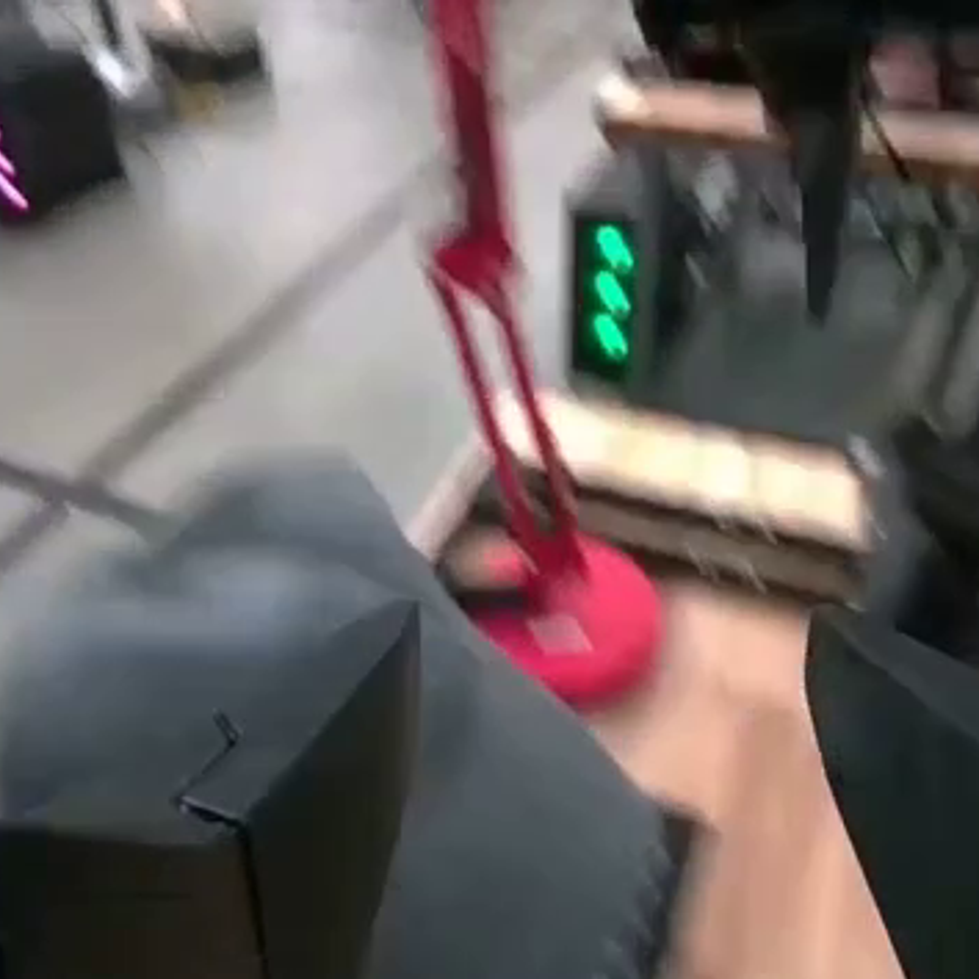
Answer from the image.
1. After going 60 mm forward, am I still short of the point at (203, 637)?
Yes
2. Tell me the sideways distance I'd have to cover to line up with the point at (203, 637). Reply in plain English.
It's 105 mm to the left.
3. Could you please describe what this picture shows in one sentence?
It is a motion-blurred view from a gripper camera, with dark gripper parts in the foreground, a red jointed-arm stand with a round base on a wooden surface, and a grey floor with other equipment beyond.
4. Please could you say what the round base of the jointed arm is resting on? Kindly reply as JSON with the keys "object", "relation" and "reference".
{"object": "round base of the jointed arm", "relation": "on", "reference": "light brown wooden surface"}
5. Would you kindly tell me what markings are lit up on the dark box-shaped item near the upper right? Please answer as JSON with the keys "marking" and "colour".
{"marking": "three glowing rounded shapes in a vertical column", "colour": "green"}
